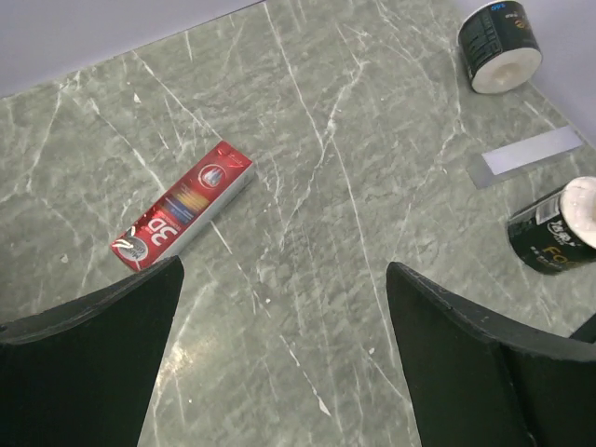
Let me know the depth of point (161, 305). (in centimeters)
12.9

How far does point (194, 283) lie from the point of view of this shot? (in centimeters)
45.5

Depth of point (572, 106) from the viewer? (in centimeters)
64.0

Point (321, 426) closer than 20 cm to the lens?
no

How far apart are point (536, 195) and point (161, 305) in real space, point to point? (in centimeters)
60.1

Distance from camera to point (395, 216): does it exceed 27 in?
no

